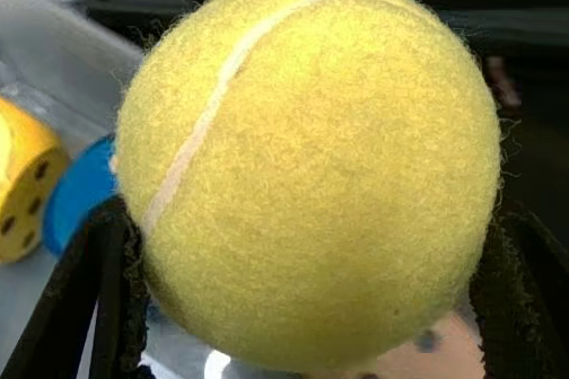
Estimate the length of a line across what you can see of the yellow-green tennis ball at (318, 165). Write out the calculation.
Real span ≈ 5.1 cm
Opposite edges: (139, 226), (495, 106)
Span in the image = √((495 - 139)² + (226 - 106)²) = 376 px
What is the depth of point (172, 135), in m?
0.096
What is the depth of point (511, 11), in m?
0.290
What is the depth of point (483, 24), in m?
0.290
